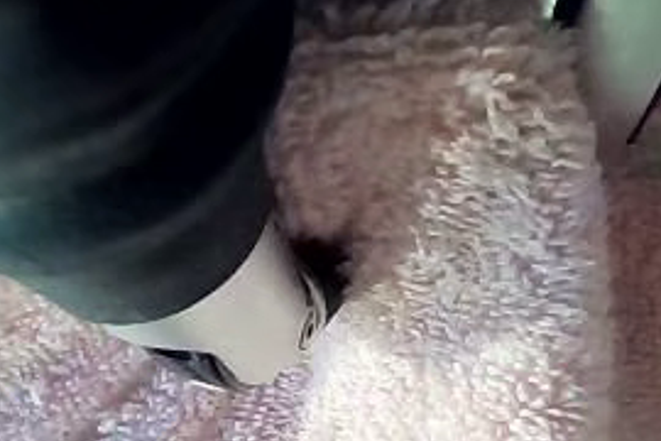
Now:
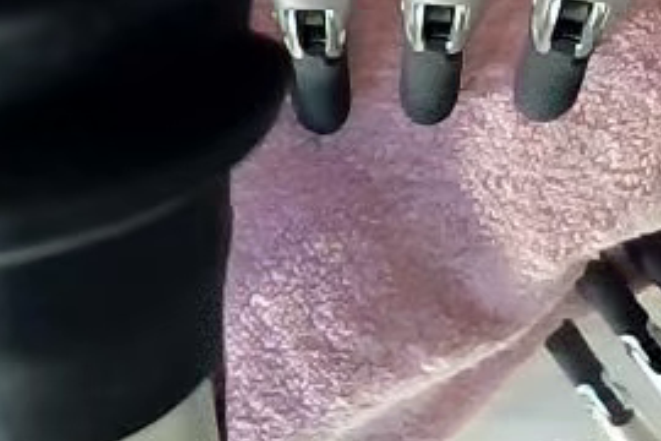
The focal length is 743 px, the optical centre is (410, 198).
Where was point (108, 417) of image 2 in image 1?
on the gripper
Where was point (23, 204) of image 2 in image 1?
on the gripper
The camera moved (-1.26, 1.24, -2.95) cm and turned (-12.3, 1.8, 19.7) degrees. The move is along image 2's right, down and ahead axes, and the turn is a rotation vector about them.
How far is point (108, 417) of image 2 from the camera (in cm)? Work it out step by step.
In image 1: it moves with the camera, so can't triangulate
Depth by eye ~ 6.7 cm
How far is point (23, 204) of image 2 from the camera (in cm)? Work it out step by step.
In image 1: it moves with the camera, so can't triangulate
Depth by eye ~ 5.2 cm
